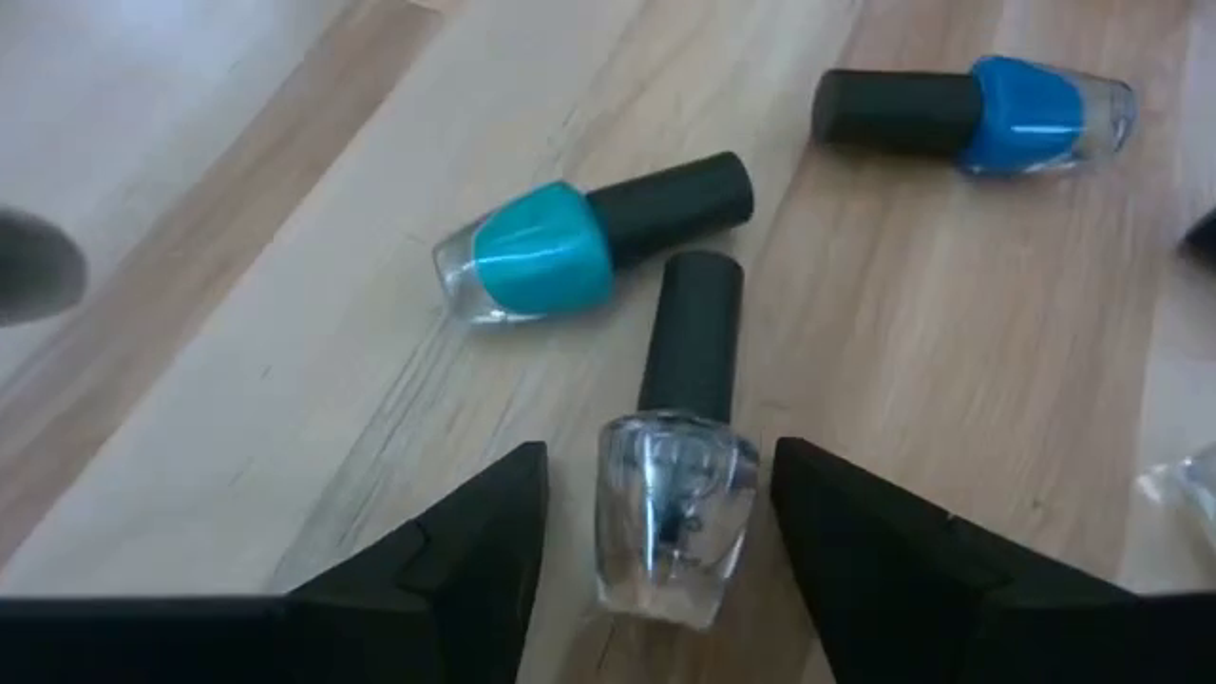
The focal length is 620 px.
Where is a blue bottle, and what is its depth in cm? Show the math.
Position in the image: (988, 114)
Edges: (816, 115), (1135, 115)
Span in pixels = 1135 - 816 = 319 px
Physical span ≈ 6.7 cm
Distance from the camera = focal length · physical span / span in pixels = 620 · 6.7 / 319 = 13.0 cm
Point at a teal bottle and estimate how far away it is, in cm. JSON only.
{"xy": [551, 247], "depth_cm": 11.2}
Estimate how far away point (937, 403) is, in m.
0.115
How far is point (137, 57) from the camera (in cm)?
15.3
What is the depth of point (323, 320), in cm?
12.4
